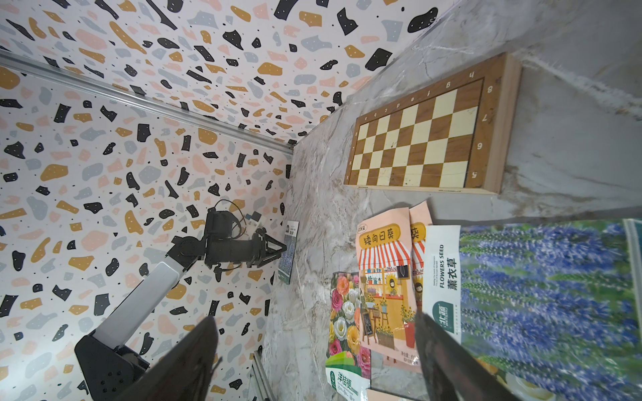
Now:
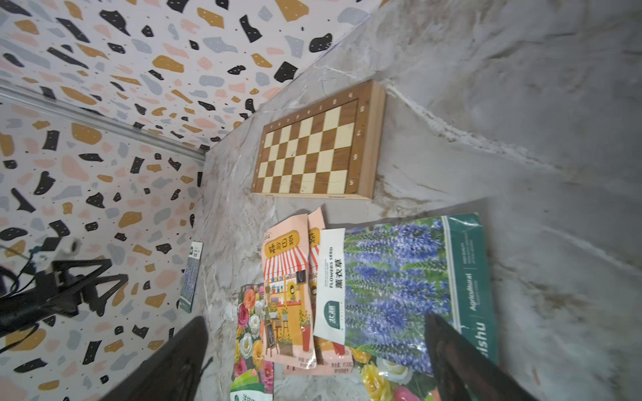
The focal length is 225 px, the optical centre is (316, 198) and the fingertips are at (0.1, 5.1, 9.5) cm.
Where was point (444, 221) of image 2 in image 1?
[628, 225]
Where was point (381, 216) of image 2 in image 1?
[513, 214]
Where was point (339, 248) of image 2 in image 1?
[452, 247]
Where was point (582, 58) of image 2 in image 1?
out of view
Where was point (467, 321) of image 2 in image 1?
out of view
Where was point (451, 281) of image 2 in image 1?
[638, 303]
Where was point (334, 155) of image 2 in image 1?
[449, 145]
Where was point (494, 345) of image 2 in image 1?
out of view
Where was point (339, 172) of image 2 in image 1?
[456, 163]
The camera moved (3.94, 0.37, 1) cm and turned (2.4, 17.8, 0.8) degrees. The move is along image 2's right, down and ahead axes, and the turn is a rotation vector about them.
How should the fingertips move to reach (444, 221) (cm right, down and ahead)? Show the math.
In image 1: (628, 225)
Lens distortion: small
Without the rotation = (628, 225) rotated by (-2.4, -17.8, -0.8) degrees = (483, 223)
Disparity in x = 483 - 444 = 39 px
Pixels from centre = 483 - 316 = 167 px
Depth = (focal length × move right - pixels from centre × move ahead) / disparity = (225 × 3.94 - 167 × 1) / 39 = (886.5 - 167) / 39 = 719.5 / 39 = 18.4 cm
Right of the camera ≈ 10.5 cm
Down from the camera ≈ 1.7 cm
From the fingertips = (right, down, depth) - fingertips = (10.5, 1.7, 18.4) - (0.1, 5.1, 9.5) = (10.4, -3.4, 8.9) cm
Would closing now pinch that exact spot? no
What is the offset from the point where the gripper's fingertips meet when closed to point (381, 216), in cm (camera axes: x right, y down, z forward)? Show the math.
In image 1: (513, 214)
Lens distortion: small
Without the rotation = (513, 214) rotated by (-2.4, -17.8, -0.8) degrees = (414, 218)
Disparity in x = 414 - 381 = 33 px
Pixels from centre = 414 - 316 = 98 px
Depth = (focal length × move right - pixels from centre × move ahead) / disparity = (225 × 3.94 - 98 × 1) / 33 = (886.5 - 98) / 33 = 788.5 / 33 = 23.9 cm
Right of the camera = (x - centre x) × depth / focal length = (381 - 316) × 23.9 / 225 = 6.9 cm
Down from the camera = (y - centre y) × depth / focal length = (216 - 198) × 23.9 / 225 = 1.9 cm
From the fingertips = (right, down, depth) - fingertips = (6.9, 1.9, 23.9) - (0.1, 5.1, 9.5) = (6.8, -3.2, 14.4) cm
Would closing now pinch that exact spot? no
